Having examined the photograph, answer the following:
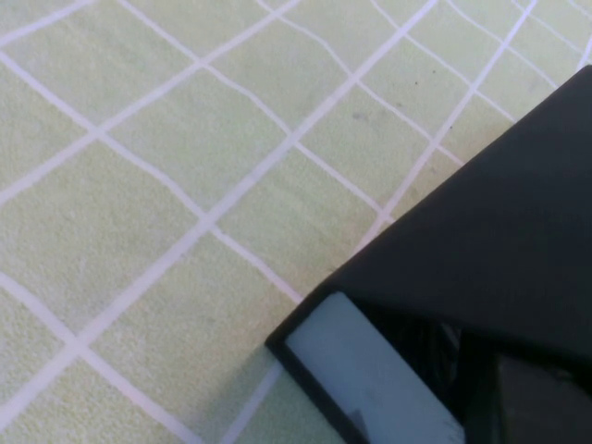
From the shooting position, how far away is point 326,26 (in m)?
0.22

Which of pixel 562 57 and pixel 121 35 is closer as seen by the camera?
pixel 121 35

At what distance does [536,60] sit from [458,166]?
0.10 metres

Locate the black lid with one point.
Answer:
(500,212)

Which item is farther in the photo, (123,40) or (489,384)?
(123,40)

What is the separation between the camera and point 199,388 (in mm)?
132

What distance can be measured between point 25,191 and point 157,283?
0.04 m

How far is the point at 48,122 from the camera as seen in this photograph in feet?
0.50

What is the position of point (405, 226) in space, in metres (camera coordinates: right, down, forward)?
(0.025, -0.001, 0.124)

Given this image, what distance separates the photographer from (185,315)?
139mm

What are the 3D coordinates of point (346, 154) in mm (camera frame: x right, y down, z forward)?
(18, -26, 191)

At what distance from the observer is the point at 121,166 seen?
15.3cm

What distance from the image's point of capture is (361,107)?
207 millimetres

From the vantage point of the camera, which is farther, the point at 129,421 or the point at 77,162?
the point at 77,162

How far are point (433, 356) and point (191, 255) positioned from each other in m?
0.07

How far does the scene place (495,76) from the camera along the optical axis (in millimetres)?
252

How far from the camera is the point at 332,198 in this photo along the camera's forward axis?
0.586 feet

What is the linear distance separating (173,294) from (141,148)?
0.04 meters
